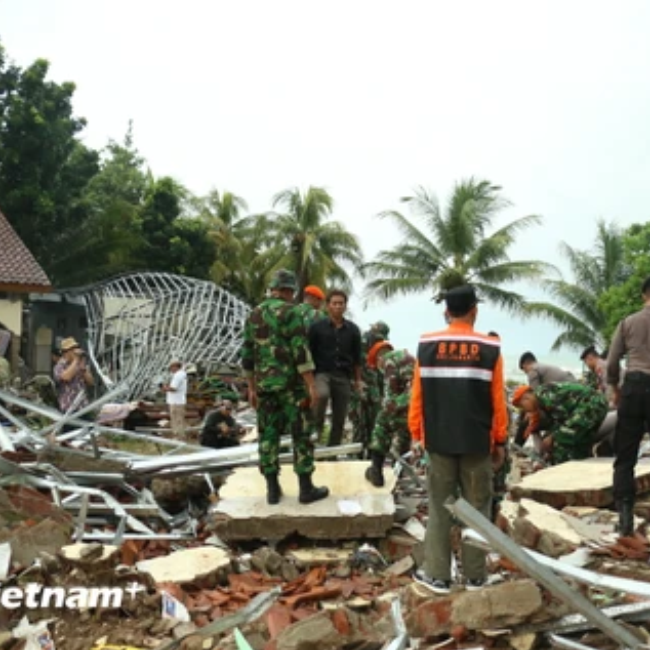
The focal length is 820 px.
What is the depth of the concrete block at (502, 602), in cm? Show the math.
Edges: (450, 616), (542, 596)
Real size ~ 40.0 cm
Apparent size = sqrt((542 - 450)**2 + (616 - 596)**2) = 94 px
Distance = focal length * real size / apparent size = 820 * 40.0 / 94 = 348.9 cm
